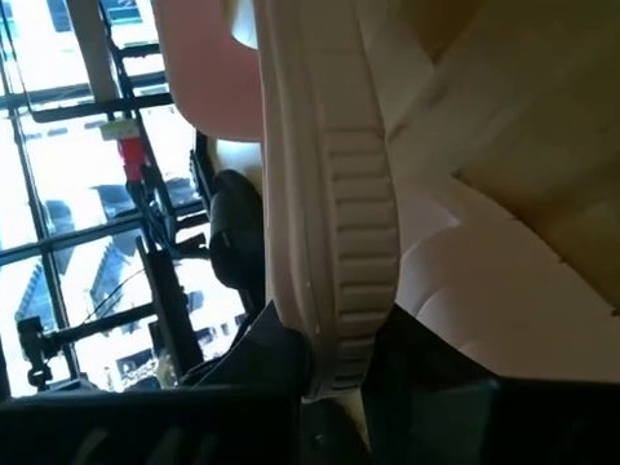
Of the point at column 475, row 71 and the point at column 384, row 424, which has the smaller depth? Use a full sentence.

When the point at column 475, row 71 and the point at column 384, row 424 are compared by distance to the camera, the closer is the point at column 384, row 424.

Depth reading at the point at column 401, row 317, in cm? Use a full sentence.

Relative to the camera, the point at column 401, row 317 sits at a depth of 8.6 centimetres.

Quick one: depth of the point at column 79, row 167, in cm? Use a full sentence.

The z-distance from the camera to the point at column 79, row 167 is 368.4 centimetres.

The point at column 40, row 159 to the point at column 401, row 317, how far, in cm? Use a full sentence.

The estimated distance from the point at column 401, row 317 to the point at column 40, row 159 is 432.1 centimetres.

